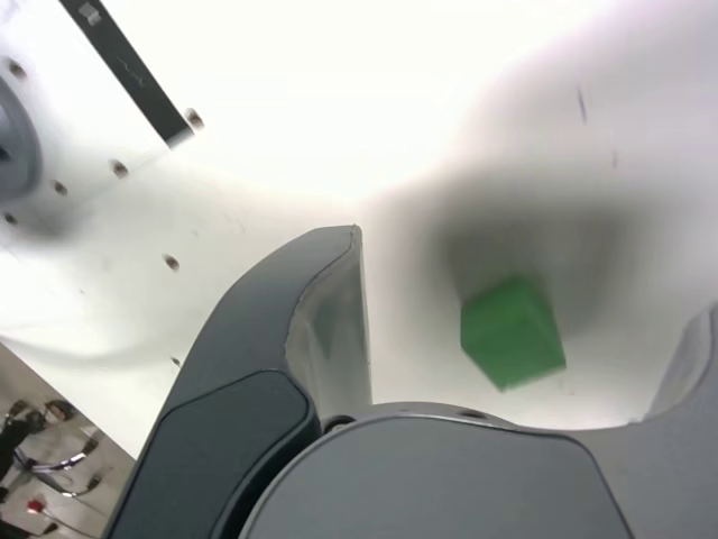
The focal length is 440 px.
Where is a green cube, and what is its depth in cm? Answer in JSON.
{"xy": [509, 334], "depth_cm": 22.3}
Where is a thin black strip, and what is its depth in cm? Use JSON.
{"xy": [160, 106], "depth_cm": 23.3}
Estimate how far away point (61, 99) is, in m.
0.24
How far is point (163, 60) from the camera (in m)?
0.22
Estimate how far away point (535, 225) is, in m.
0.23
